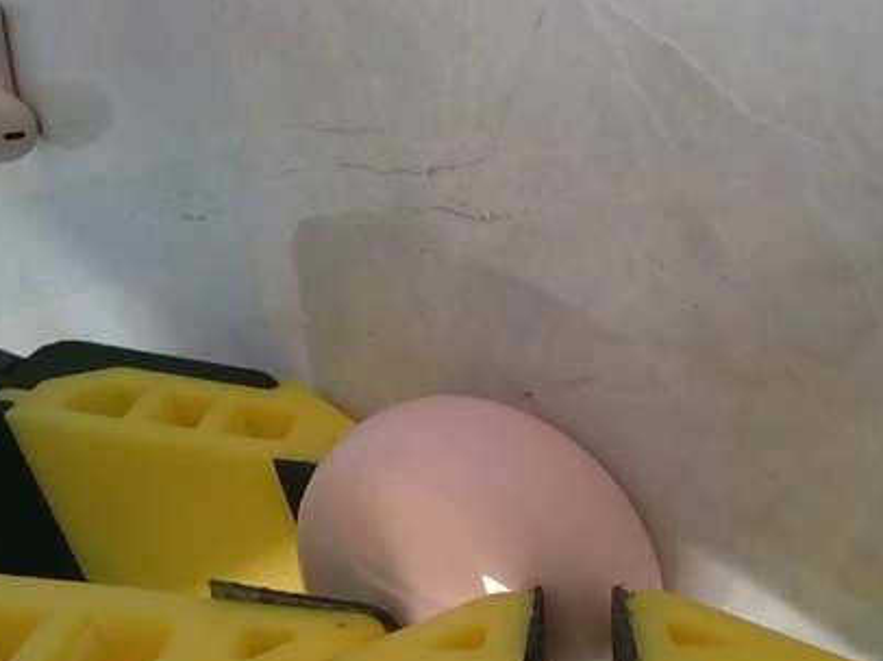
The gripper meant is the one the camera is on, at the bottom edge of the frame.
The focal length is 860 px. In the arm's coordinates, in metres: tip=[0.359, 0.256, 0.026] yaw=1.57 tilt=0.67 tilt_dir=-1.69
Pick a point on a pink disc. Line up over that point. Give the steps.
Pink disc: pixel (453, 501)
Going straight down, the gripper lands at: (585, 630)
Gap right in the picture ~ -0.016 m
Gap up in the picture ~ 0.012 m
Picture right, in the arm's axes = (cos(yaw), sin(yaw)) = (cos(1.57), sin(1.57)) = (0.001, 1.000)
Picture up, in the arm's axes = (-sin(yaw), cos(yaw)) = (-1.000, 0.001)
Move = gap right * picture right + gap up * picture up = -0.016 * (0.001, 1.000) + 0.012 * (-1.000, 0.001) = (-0.012, -0.016) m
Goal = tip + move = (0.359, 0.256) + (-0.012, -0.016) = (0.347, 0.240) m
Length of the move = sqrt((-0.012)**2 + (-0.016)**2) = 0.02000 m
Lined up already (within 0.02 m)? 0.02000 >= 0.02, so no
